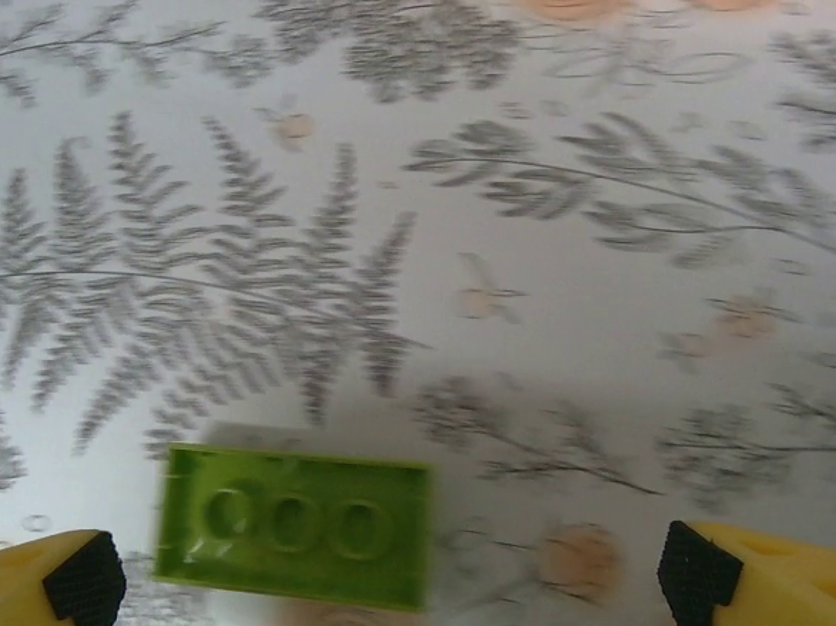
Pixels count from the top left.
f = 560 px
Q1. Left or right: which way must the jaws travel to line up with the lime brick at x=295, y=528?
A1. left

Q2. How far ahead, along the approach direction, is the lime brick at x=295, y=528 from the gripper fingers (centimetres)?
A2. 2.9 centimetres

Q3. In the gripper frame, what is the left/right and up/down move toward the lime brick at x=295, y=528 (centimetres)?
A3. left: 2.2 centimetres, down: 2.3 centimetres

